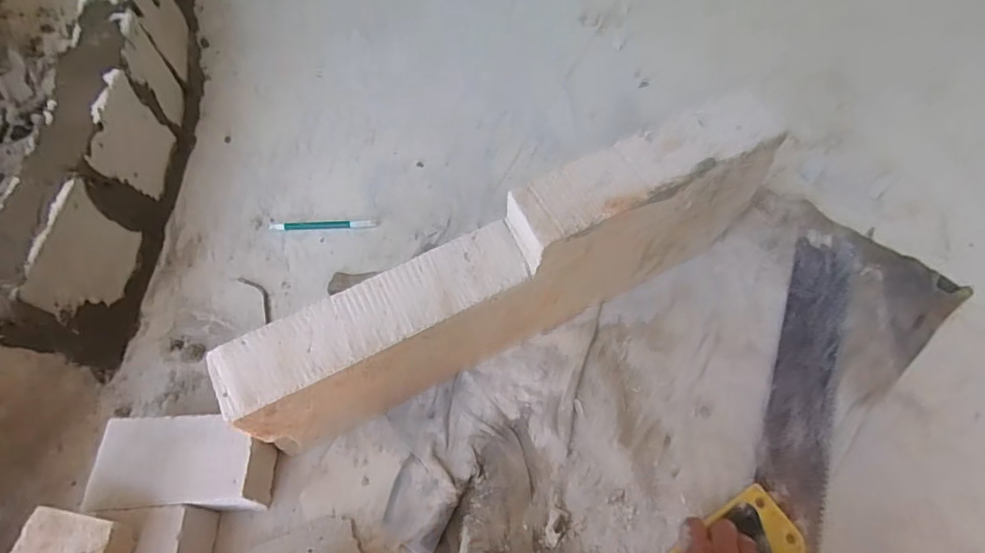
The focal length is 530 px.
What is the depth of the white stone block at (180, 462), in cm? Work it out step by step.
Endpoints: (94, 462), (276, 462)
Physical span ≈ 18.7 cm
Span in the image = 276 - 94 = 182 px
Depth = focal length * physical span / span in the image = 530 * 18.7 / 182 = 54.5 cm
